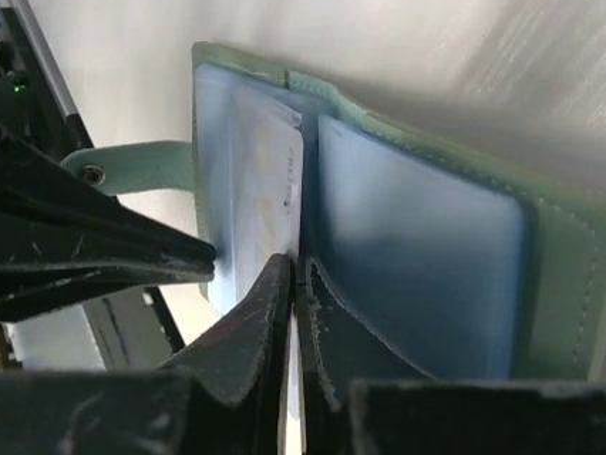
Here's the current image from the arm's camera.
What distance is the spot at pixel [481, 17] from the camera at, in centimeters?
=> 10.5 centimetres
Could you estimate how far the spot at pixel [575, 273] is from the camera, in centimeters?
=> 9.5 centimetres
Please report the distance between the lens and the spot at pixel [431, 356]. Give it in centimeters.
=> 12.1 centimetres
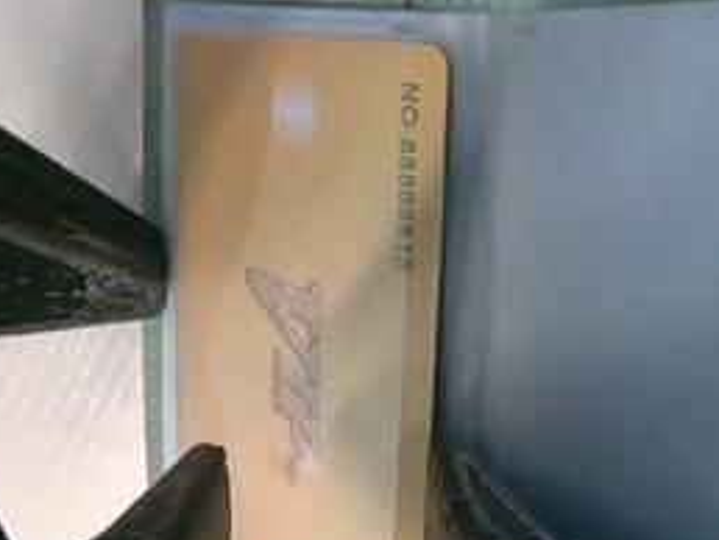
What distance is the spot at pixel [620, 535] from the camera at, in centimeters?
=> 12.2 centimetres
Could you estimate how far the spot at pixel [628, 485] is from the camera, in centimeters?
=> 12.0 centimetres
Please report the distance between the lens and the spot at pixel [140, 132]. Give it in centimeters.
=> 19.7 centimetres
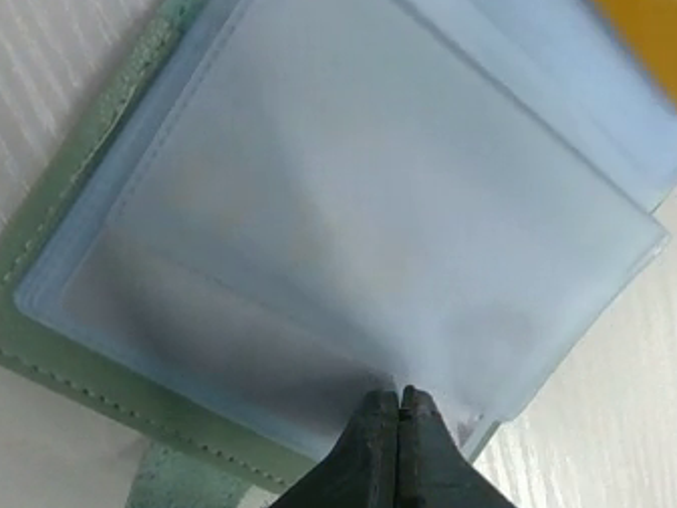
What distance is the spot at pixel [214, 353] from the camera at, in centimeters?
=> 13.6 centimetres
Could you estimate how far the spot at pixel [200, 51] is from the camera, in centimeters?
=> 12.5 centimetres
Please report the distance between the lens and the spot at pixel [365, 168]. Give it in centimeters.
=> 13.5 centimetres
